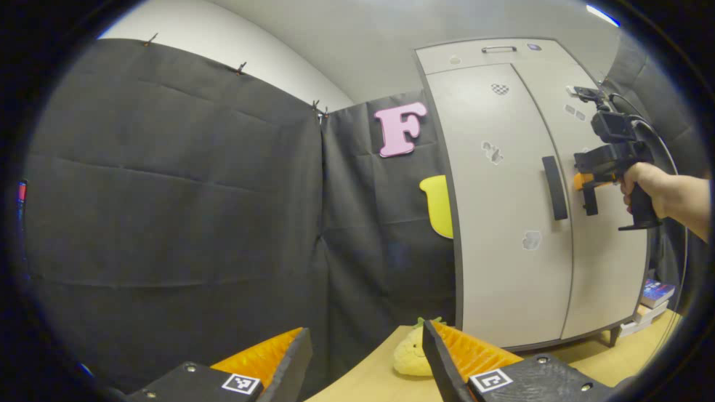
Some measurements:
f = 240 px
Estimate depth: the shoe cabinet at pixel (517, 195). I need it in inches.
16.5 inches
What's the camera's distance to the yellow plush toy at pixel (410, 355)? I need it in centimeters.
51.9 centimeters
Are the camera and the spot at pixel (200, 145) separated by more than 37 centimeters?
Yes
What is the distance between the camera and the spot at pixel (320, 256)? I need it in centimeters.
116.6 centimeters
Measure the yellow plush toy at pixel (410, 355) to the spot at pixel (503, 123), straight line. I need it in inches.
29.4 inches
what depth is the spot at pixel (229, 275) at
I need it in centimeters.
72.3 centimeters
